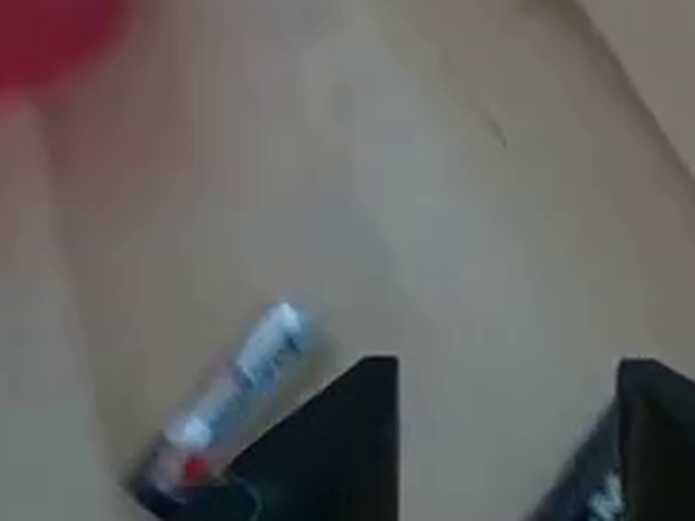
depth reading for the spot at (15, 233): 9.8 inches
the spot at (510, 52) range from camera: 8.5 inches
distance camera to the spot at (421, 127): 8.5 inches
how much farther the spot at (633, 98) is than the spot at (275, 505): 5.2 inches
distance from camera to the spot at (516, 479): 7.0 inches
